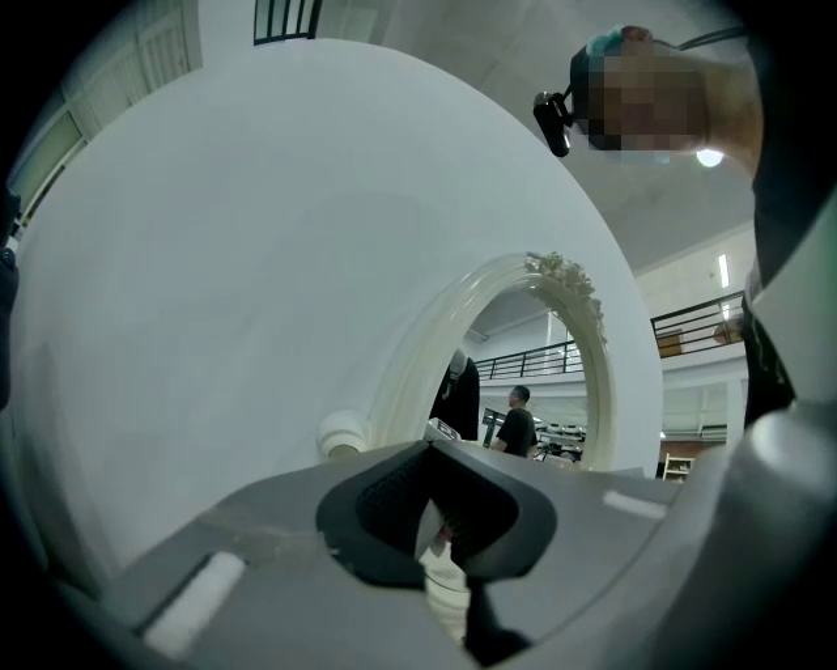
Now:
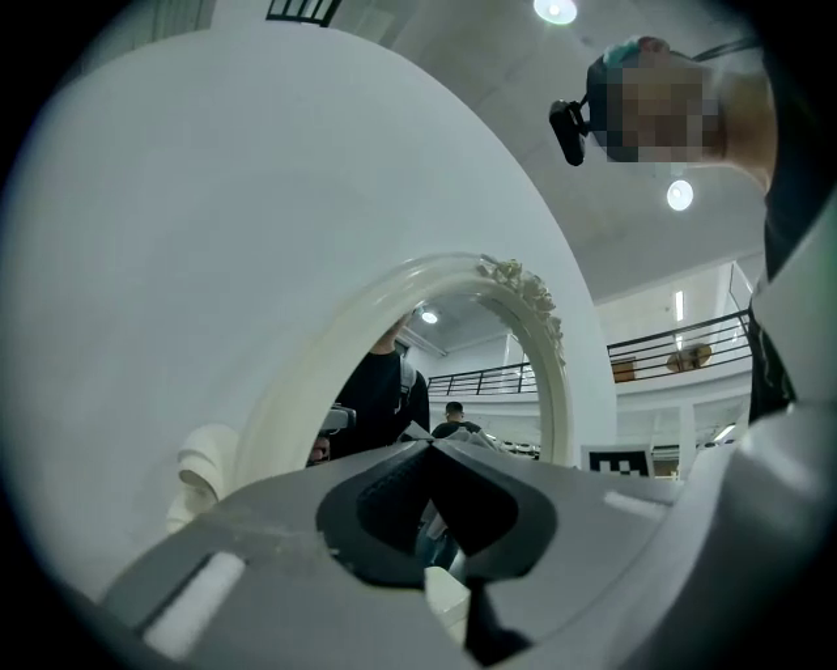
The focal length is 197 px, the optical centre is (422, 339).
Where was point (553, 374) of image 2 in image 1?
[597, 354]
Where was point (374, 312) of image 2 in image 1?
[460, 314]
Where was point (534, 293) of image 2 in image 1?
[575, 280]
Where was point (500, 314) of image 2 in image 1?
[545, 301]
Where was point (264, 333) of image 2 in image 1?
[380, 337]
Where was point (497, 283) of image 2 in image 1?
[543, 275]
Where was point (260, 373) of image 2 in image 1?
[380, 366]
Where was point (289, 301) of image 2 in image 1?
[394, 311]
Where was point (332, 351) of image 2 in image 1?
[437, 345]
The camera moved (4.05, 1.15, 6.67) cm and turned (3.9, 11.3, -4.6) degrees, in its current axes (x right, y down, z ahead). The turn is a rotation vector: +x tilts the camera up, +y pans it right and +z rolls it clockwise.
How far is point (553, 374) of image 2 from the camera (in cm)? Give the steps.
In image 1: (597, 354)
Lens distortion: too large to triangulate
Estimated depth ≈ 36.8 cm
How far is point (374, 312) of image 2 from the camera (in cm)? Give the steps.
In image 1: (460, 314)
Lens distortion: small
Corrected for the turn = (460, 314) rotated by (-3.9, -11.3, 4.6) degrees = (422, 329)
Shift in x = 422 - 374 = 48 px
Pixels from centre = 422 - 422 = 0 px
Depth = (focal length × move right - pixels from centre × move ahead) / shift = (197 × 4.05 - 0 × 6.67) / 48 = (797.85 - 0) / 48 = 797.85 / 48 = 16.6 cm
